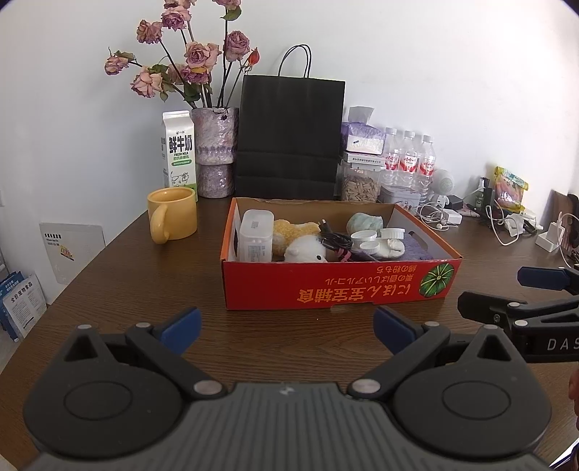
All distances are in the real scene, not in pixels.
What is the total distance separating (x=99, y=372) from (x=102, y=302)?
0.32 m

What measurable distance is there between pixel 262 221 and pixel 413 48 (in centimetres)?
72.3

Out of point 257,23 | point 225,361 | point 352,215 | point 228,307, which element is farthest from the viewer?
point 257,23

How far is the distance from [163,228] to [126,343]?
1.220 feet

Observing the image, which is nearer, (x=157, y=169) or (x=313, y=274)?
(x=313, y=274)

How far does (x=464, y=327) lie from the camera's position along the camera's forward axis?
30.0 centimetres

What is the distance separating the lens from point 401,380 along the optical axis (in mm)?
61

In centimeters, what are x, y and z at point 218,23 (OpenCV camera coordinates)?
(-19.6, -61.9, 56.3)

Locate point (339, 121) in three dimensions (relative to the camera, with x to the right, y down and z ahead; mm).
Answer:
(123, -286, 595)

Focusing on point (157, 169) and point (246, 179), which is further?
point (157, 169)

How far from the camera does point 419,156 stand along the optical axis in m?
0.71

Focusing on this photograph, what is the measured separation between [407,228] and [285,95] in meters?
0.42

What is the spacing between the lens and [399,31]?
56.6 cm

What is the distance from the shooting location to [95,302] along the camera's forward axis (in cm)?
29.5

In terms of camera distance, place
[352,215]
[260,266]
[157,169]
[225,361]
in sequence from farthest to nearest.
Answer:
[157,169] > [352,215] > [260,266] > [225,361]

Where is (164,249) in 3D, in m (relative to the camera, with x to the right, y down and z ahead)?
(-0.217, 0.013, 0.441)

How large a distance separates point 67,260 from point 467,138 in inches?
64.62

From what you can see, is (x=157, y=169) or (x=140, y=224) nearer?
(x=140, y=224)

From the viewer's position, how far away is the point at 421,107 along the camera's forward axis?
2.200 feet

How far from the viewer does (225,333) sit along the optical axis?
0.932 ft

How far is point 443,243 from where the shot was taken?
37.1cm

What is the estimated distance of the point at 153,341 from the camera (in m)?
0.08

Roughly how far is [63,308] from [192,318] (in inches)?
12.23
